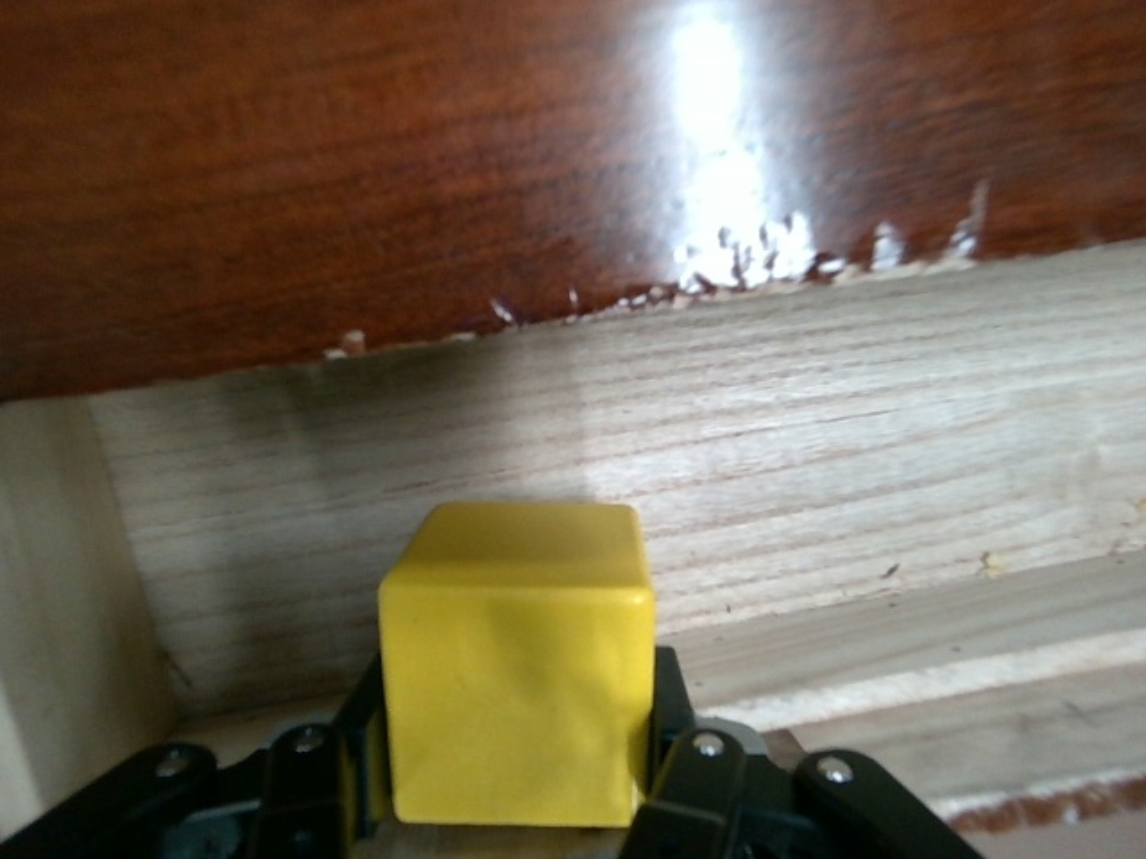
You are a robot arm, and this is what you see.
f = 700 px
### How far should the jaws open to grab the yellow block, in m? A rough figure will do. Number only.
0.05

### Depth estimate for the yellow block, please. In m, please. A rough figure will do. Number only.
0.12

